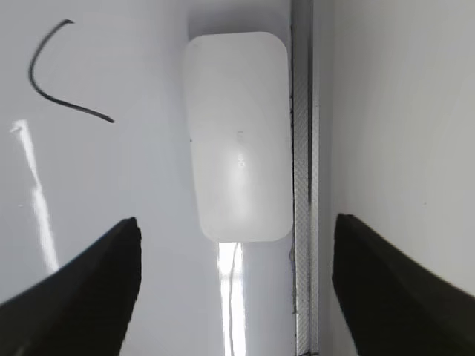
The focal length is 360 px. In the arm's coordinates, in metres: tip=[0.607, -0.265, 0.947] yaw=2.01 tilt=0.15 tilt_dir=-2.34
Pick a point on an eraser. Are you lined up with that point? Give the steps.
Eraser: pixel (239, 137)
Spot straight below the gripper: (241, 153)
Offset right in the image ≈ -0.002 m
Offset up in the image ≈ 0.011 m
Image right, in the arm's axes = (cos(yaw), sin(yaw)) = (cos(2.01), sin(2.01)) = (-0.425, 0.905)
Image up, in the arm's axes = (-sin(yaw), cos(yaw)) = (-0.905, -0.425)
Move = offset right × image right + offset up × image up = -0.002 × (-0.425, 0.905) + 0.011 × (-0.905, -0.425) = (-0.009, -0.006) m
Target = tip + move = (0.607, -0.265) + (-0.009, -0.006) = (0.598, -0.271) m
Distance to move = √((-0.009)² + (-0.006)²) = 0.011 m
Lined up (within 0.02 m)? 0.011 < 0.02, so yes
